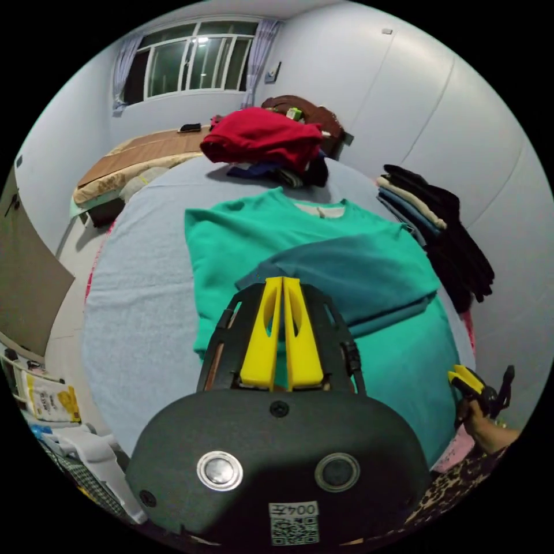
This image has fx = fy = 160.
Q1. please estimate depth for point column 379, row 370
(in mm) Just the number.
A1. 240

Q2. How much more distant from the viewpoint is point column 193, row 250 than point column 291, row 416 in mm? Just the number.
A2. 211

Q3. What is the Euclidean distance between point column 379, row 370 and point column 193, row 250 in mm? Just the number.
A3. 398

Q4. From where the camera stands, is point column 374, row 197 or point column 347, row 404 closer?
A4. point column 347, row 404

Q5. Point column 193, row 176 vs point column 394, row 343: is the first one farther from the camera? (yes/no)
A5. yes

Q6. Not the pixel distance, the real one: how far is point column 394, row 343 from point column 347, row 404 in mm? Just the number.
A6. 324

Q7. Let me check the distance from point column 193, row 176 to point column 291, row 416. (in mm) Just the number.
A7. 585

